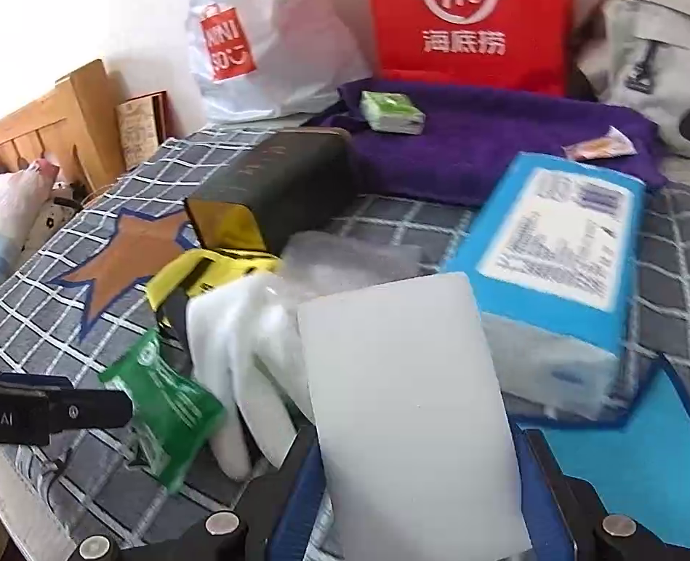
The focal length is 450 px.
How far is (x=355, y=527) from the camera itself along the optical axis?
0.10m

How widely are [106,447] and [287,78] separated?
45.5 cm

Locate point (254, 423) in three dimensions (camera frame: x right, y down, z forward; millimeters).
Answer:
(-44, 66, 202)

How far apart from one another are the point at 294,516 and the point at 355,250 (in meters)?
0.23

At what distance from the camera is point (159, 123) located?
887mm

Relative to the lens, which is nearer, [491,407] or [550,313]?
[491,407]

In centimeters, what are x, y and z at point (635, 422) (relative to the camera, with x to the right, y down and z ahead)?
(14.1, 6.8, 17.7)

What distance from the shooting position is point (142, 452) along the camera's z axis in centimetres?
22.5

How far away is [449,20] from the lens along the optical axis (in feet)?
1.45

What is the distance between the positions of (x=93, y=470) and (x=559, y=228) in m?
0.30

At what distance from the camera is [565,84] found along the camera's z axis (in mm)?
433

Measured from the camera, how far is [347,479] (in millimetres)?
103

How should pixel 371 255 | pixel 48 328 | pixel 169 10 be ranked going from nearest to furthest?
pixel 371 255, pixel 48 328, pixel 169 10

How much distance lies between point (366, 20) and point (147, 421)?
594mm

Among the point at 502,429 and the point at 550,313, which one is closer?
the point at 502,429

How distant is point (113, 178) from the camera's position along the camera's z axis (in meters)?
0.96

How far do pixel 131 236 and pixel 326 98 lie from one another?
0.942 ft

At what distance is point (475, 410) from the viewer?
0.342ft

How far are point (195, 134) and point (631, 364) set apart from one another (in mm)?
591

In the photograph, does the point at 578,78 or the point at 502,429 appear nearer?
the point at 502,429

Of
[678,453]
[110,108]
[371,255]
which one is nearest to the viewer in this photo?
[678,453]

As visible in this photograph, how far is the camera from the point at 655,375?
0.638ft

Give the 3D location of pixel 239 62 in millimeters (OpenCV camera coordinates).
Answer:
(-141, -273, 507)
